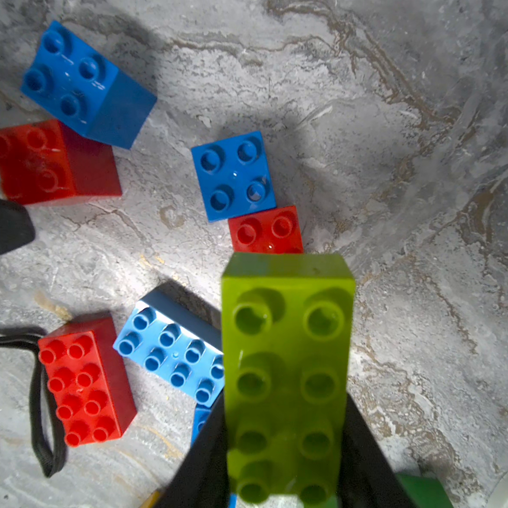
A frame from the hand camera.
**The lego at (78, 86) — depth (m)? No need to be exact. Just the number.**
0.12

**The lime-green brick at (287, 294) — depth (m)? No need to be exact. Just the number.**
0.07

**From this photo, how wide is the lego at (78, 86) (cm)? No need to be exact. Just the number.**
3

